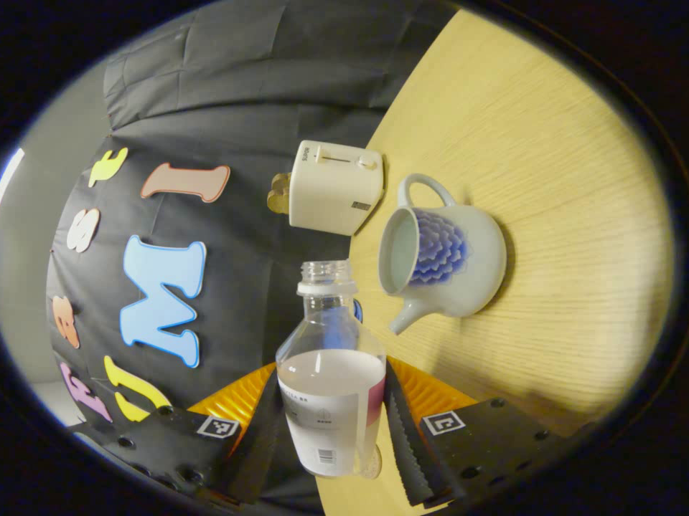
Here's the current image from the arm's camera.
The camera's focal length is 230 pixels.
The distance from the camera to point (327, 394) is 0.088 m.
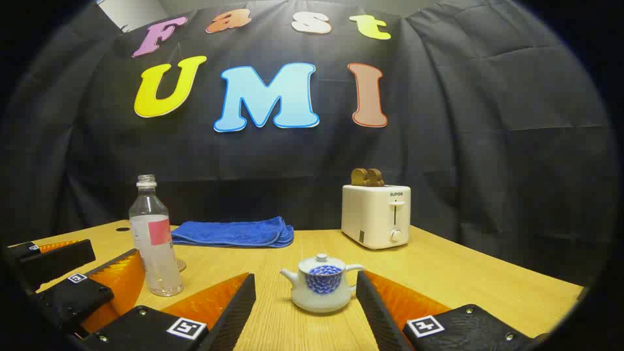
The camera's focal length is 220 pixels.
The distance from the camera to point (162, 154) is 0.596 m.
